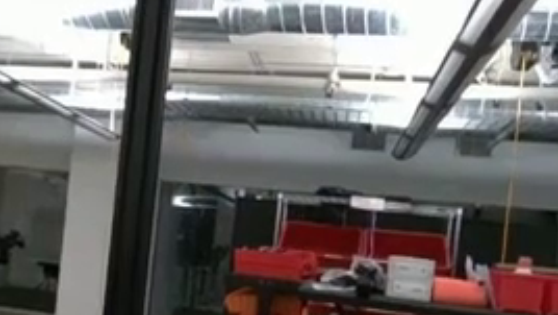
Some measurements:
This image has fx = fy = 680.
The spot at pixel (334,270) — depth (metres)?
2.376 m
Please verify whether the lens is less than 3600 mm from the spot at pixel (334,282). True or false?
true
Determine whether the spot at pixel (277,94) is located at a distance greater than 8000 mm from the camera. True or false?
false
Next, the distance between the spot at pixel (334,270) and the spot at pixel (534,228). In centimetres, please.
276.5 cm
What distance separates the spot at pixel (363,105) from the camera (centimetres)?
493.8 cm
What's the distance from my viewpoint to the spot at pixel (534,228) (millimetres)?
4721 mm
